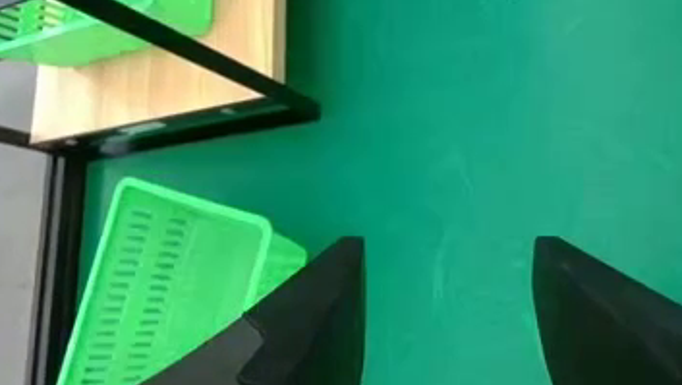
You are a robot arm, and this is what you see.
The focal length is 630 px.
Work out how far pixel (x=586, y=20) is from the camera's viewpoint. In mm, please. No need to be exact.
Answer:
Close to 299 mm.
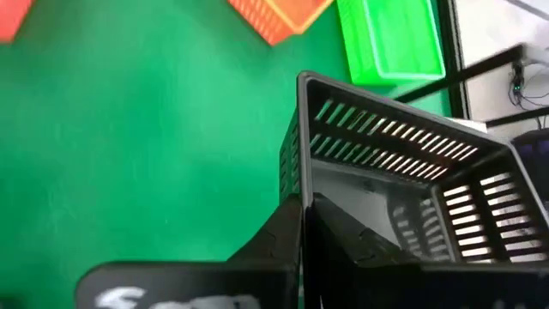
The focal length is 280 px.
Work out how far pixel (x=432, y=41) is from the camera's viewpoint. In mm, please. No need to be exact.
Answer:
Close to 341 mm.
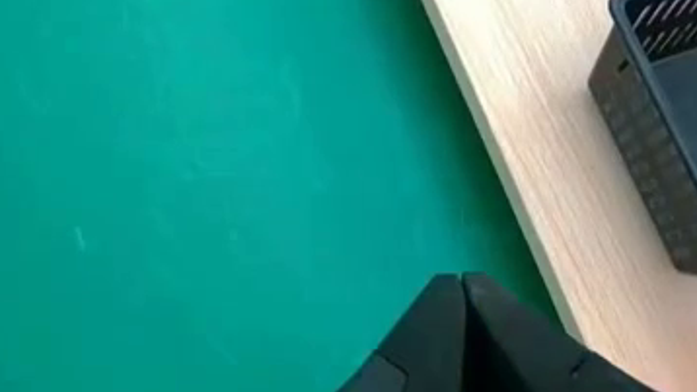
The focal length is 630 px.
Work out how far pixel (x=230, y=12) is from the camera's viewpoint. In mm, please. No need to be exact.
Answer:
Close to 292 mm.
